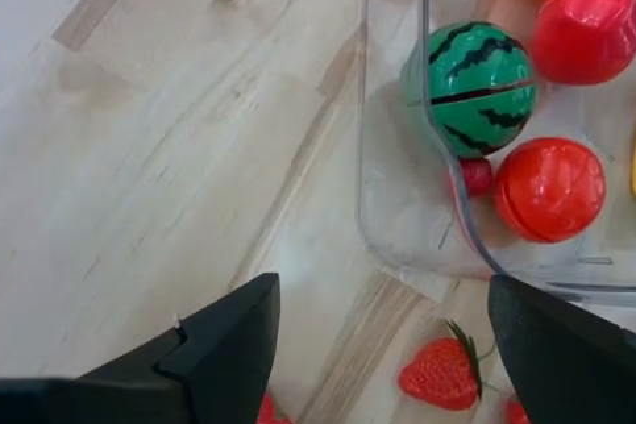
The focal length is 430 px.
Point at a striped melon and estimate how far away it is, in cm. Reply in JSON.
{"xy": [479, 88], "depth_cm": 18.2}
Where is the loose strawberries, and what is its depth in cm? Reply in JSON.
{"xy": [440, 374], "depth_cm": 19.5}
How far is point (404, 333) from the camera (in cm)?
21.6
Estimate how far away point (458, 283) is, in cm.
23.0
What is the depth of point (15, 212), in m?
0.171
